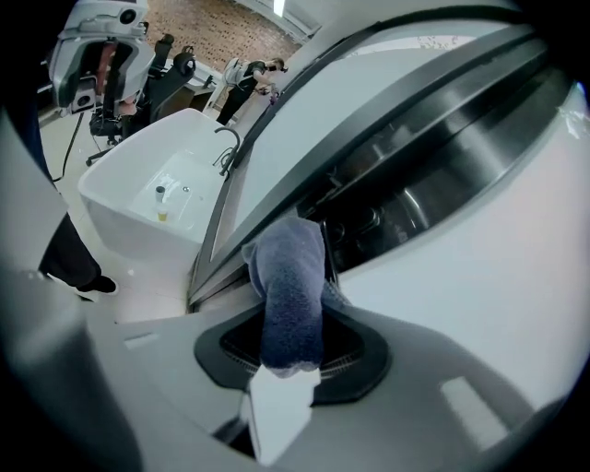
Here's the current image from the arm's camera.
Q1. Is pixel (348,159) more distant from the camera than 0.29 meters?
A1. No.

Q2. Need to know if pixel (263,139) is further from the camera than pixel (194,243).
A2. Yes.

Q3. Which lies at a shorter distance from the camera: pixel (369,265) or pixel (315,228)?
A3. Pixel (315,228).

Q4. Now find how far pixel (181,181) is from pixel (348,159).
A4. 1.538 meters.

